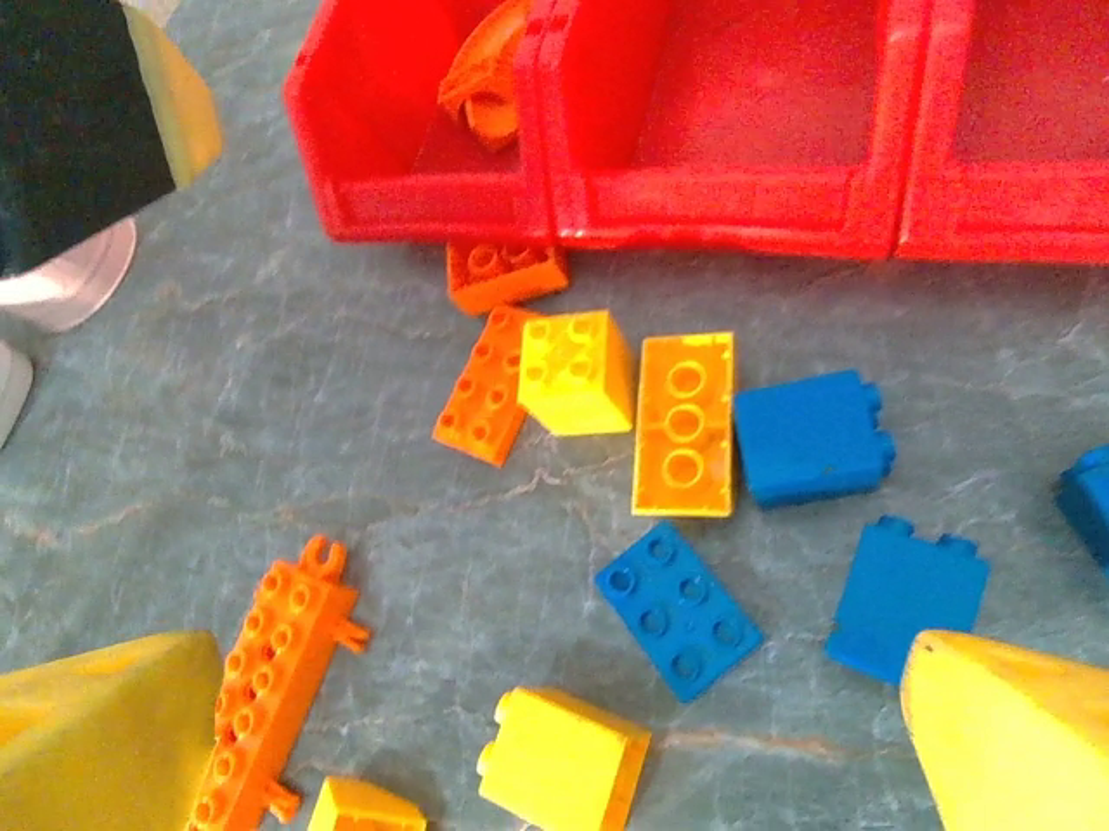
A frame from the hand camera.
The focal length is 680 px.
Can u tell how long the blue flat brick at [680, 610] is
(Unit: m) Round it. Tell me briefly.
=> Roughly 0.05 m at its longest.
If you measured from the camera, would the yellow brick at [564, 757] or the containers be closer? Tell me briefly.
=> Going with the yellow brick.
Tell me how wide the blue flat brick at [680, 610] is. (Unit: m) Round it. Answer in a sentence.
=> My estimate is 0.03 m.
